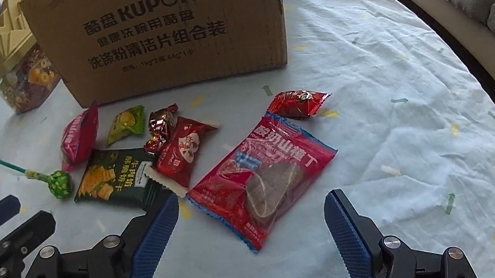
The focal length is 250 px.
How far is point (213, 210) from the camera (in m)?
0.135
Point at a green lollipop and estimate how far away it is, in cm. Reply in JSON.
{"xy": [59, 182], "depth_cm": 15.6}
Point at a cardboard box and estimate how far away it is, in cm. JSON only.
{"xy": [178, 1], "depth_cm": 15.8}
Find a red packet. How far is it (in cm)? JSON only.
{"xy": [79, 136], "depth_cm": 16.0}
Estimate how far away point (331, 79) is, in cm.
20.1
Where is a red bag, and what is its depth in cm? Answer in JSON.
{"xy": [268, 171], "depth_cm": 13.9}
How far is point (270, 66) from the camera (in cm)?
21.5
